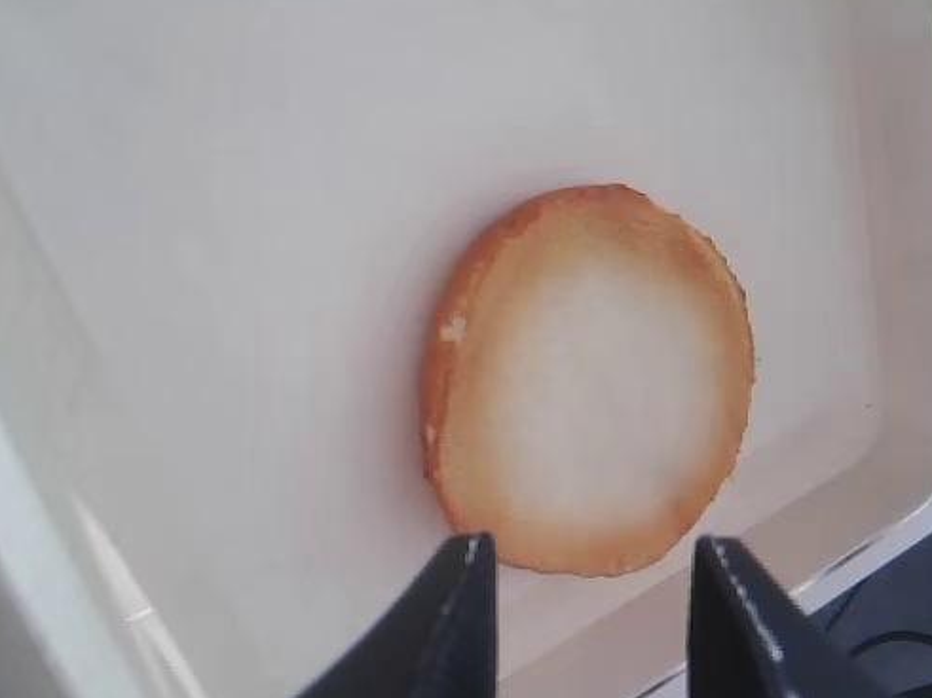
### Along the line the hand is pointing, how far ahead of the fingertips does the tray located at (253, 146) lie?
8.6 cm

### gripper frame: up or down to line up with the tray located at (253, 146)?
up

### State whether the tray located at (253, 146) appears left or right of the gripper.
left

